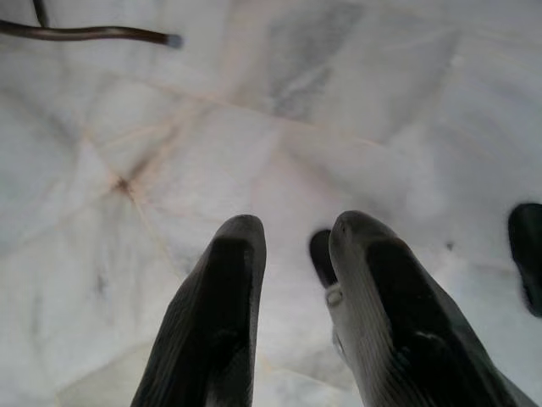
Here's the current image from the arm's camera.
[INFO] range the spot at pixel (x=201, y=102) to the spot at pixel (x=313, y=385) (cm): 58.5
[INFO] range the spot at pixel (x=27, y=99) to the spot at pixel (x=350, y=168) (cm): 77.3
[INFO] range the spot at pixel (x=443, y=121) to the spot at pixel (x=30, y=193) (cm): 88.9
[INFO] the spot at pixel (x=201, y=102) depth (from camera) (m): 0.699
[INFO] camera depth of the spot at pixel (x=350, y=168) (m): 0.650
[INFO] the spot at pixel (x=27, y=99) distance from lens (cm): 82.6
